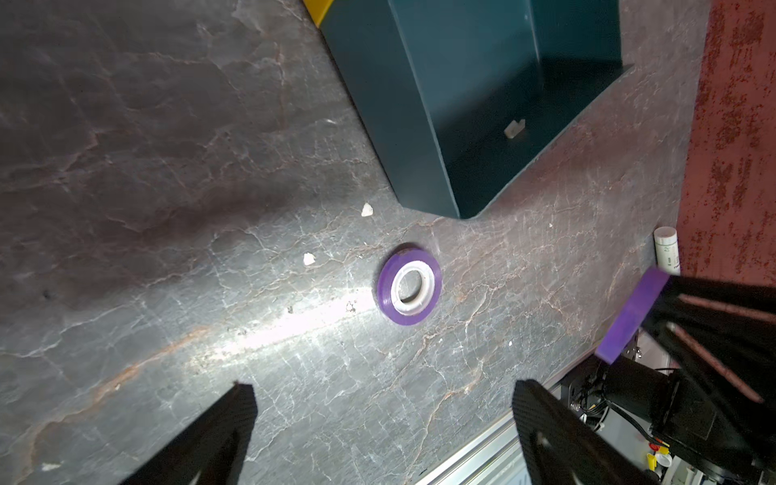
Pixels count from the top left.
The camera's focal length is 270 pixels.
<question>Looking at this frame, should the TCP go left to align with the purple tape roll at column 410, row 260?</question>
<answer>Nope</answer>
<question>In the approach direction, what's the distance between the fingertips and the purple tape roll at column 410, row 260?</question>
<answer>4.3 inches</answer>
